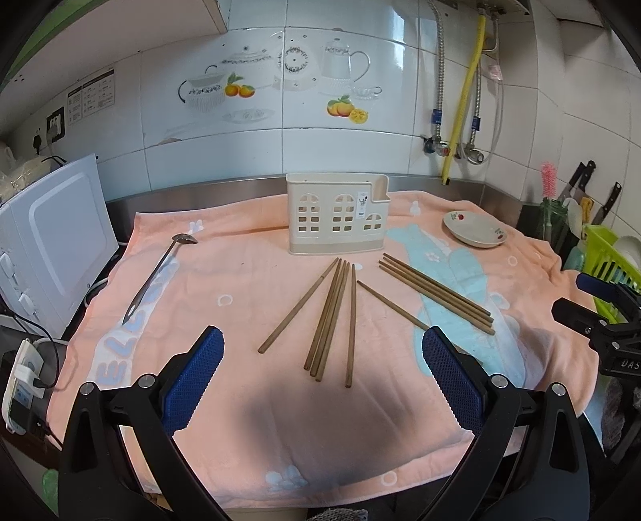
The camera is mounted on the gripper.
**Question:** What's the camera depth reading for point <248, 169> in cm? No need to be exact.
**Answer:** 52 cm

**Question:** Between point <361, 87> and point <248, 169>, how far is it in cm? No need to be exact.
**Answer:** 32 cm

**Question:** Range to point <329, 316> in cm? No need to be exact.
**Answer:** 33 cm

